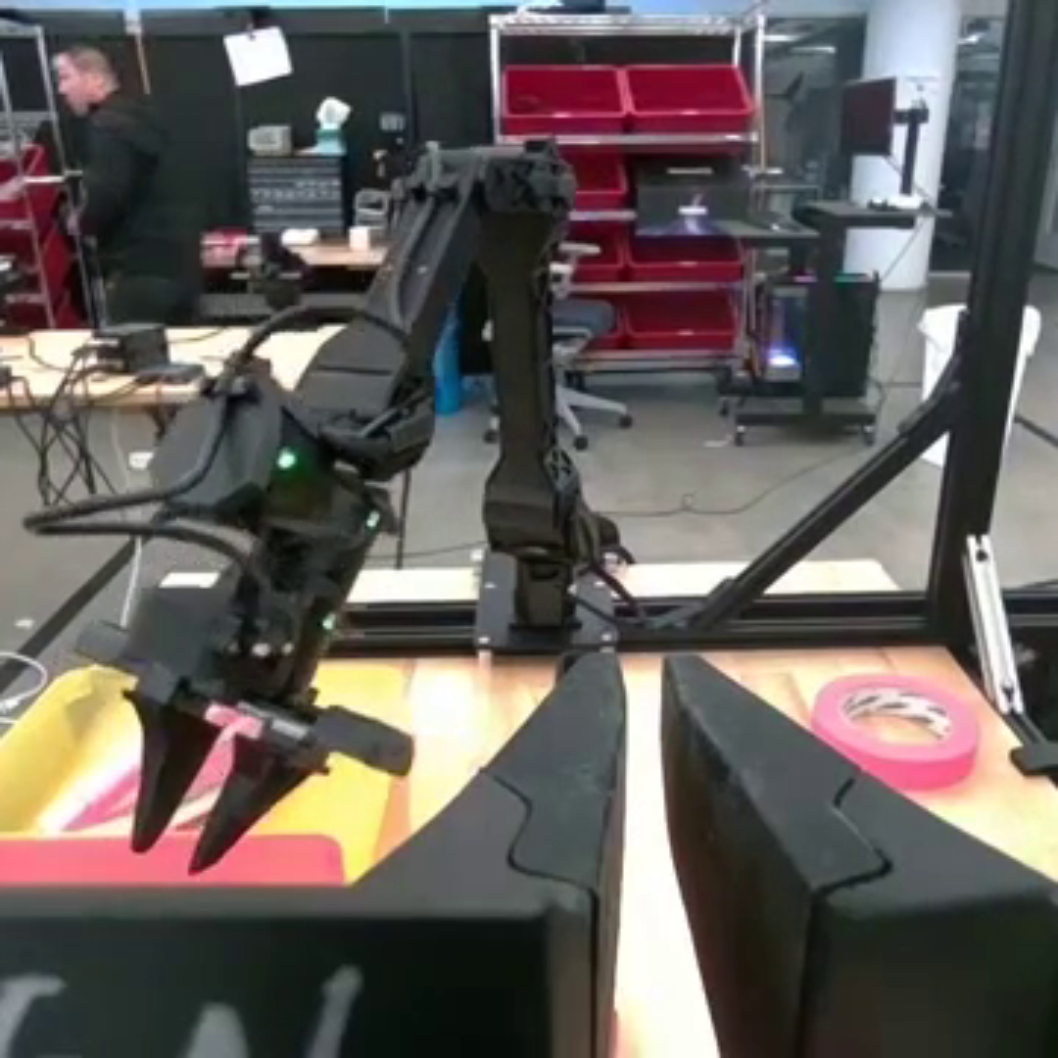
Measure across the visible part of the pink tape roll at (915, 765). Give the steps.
Real size ≈ 11.6 cm
Edges: (812, 714), (977, 747)
Size in the image = √((977 - 812)² + (747 - 714)²) = 168 px
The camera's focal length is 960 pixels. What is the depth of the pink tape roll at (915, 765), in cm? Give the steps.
Depth = focal length · real size / size in the image = 960 · 11.6 / 168 = 66.3 cm
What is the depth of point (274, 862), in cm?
51.7
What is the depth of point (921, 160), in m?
3.76
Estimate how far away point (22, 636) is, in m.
2.64
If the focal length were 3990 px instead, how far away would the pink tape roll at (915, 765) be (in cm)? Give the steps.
Depth = focal length · real size / size in the image = 3990 · 11.6 / 168 = 275.5 cm
